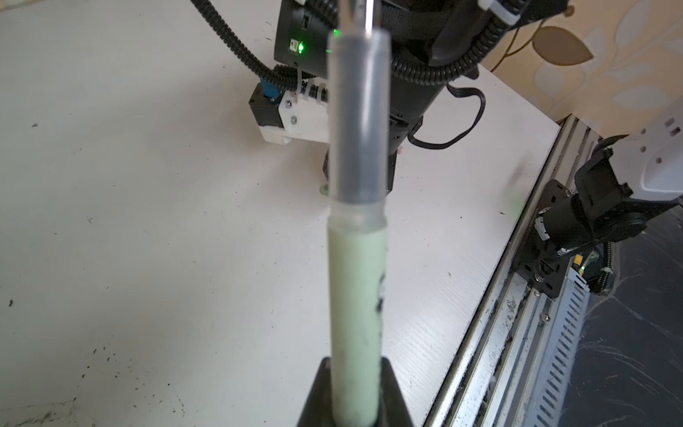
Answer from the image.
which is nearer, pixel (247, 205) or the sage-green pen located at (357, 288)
The sage-green pen located at (357, 288).
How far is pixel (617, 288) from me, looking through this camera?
~41.0 centimeters.
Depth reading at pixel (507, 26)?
~13.5 centimeters.
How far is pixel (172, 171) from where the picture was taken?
~35.1 centimeters.
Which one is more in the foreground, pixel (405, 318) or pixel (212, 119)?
Pixel (405, 318).
